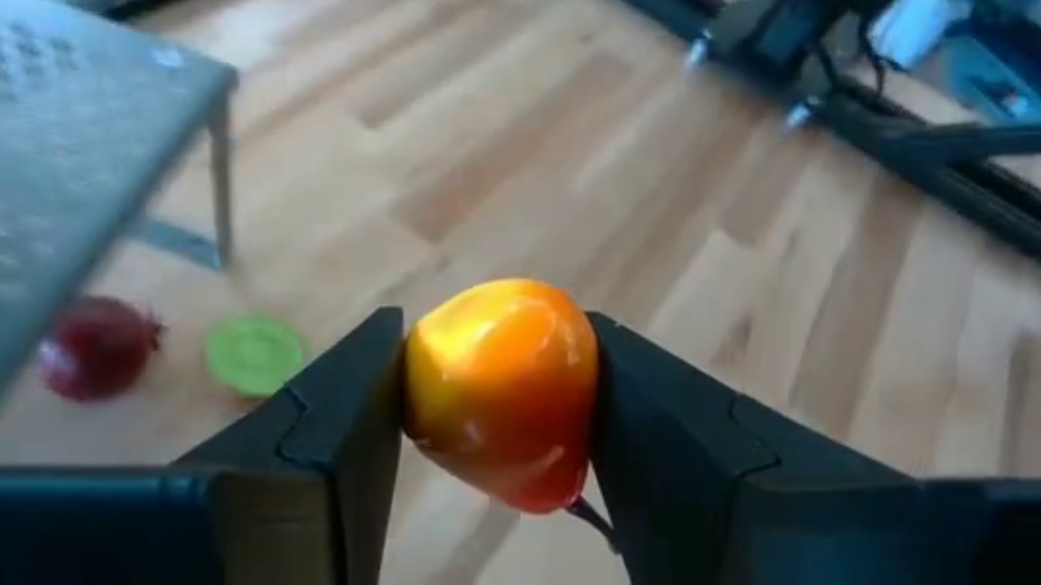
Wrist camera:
[INFO] the small orange fruit at (500, 385) z distance from camera: 0.081 m
[INFO] the small orange fruit at (500, 385) aperture needed: 0.027 m
[INFO] the maroon fruit at (96, 351) distance to camera: 0.273 m
